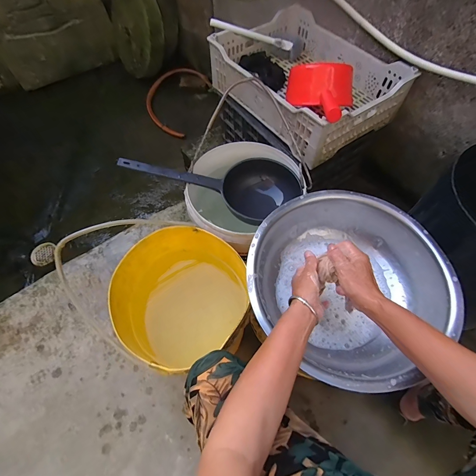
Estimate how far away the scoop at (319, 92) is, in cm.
72.6
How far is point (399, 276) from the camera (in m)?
0.477
